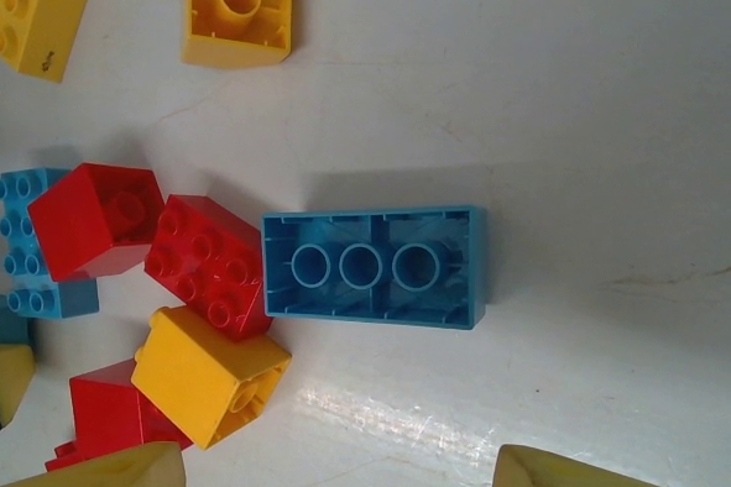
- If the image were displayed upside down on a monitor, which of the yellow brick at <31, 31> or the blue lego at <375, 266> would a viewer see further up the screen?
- The blue lego.
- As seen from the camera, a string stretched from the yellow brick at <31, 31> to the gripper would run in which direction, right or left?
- Right.
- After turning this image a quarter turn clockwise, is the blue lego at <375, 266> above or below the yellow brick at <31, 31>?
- Below.
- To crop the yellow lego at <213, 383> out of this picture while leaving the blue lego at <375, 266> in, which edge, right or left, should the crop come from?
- Left.
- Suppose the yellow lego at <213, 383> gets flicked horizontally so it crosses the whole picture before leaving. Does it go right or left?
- Right.
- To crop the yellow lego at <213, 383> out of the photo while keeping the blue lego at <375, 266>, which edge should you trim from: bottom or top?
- Bottom.
